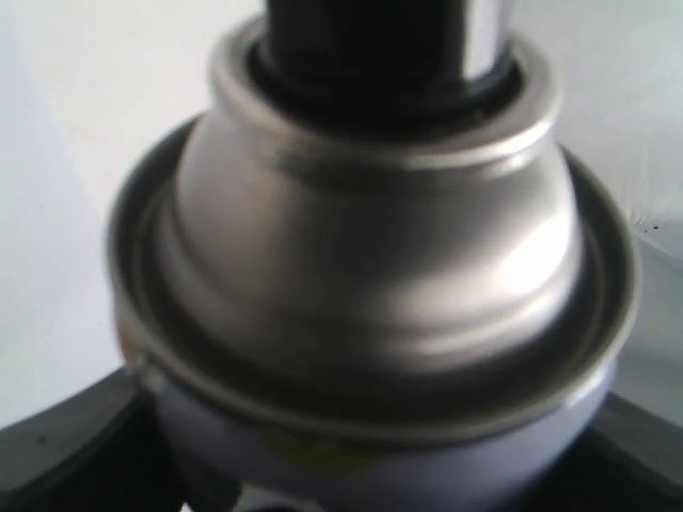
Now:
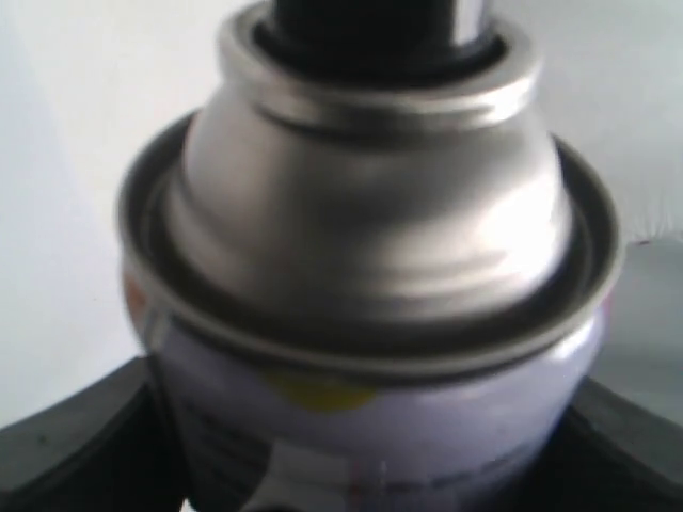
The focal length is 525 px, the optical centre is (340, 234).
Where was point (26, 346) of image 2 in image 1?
out of view
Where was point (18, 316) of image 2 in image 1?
out of view
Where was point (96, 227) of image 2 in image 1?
[56, 133]
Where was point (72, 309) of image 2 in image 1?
[21, 220]
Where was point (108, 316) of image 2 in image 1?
[62, 233]
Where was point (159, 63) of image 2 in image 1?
out of view
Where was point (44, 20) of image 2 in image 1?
out of view
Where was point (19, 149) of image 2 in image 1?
out of view
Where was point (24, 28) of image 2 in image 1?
out of view
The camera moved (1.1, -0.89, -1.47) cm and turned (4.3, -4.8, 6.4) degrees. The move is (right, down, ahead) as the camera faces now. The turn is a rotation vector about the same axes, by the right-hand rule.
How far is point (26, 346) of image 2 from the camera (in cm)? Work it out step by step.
In image 1: out of view, so can't triangulate
Estimated depth ≈ 19.7 cm
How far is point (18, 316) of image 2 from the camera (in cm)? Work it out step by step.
In image 1: out of view, so can't triangulate
Estimated depth ≈ 19.6 cm
